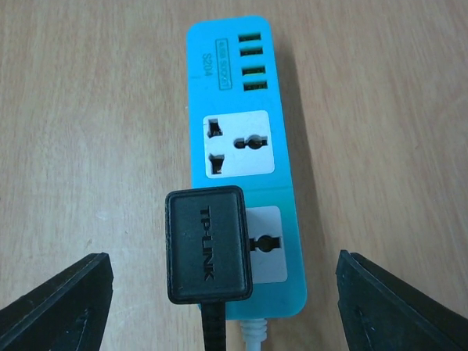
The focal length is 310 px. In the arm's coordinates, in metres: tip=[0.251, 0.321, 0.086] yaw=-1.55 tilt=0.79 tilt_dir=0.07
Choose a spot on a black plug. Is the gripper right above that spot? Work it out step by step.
Black plug: at (209, 268)
Going straight down, the gripper lands at: (223, 270)
Error right in the image ≈ -0.004 m
Error up in the image ≈ 0.000 m
Image right, in the arm's axes = (cos(yaw), sin(yaw)) = (cos(-1.55), sin(-1.55)) = (0.021, -1.000)
Image up, in the arm's axes = (-sin(yaw), cos(yaw)) = (1.000, 0.021)
Move = error right × image right + error up × image up = -0.004 × (0.021, -1.000) + 0.000 × (1.000, 0.021) = (0.000, 0.004) m
Goal = tip + move = (0.251, 0.321) + (0.000, 0.004) = (0.251, 0.325) m
Length of the move = √(0.000² + 0.004²) = 0.004 m
Lined up (within 0.02 m)? 0.004 < 0.02, so yes
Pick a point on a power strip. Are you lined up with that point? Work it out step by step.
Power strip: at (236, 124)
Going straight down, the gripper lands at: (223, 270)
Error right in the image ≈ 0.004 m
Error up in the image ≈ 0.070 m
Image right, in the arm's axes = (cos(yaw), sin(yaw)) = (cos(-1.55), sin(-1.55)) = (0.021, -1.000)
Image up, in the arm's axes = (-sin(yaw), cos(yaw)) = (1.000, 0.021)
Move = error right × image right + error up × image up = 0.004 × (0.021, -1.000) + 0.070 × (1.000, 0.021) = (0.070, -0.003) m
Goal = tip + move = (0.251, 0.321) + (0.070, -0.003) = (0.321, 0.318) m
Length of the move = √(0.070² + (-0.003)²) = 0.070 m
Lined up (within 0.02 m)? 0.070 ≥ 0.02, so no
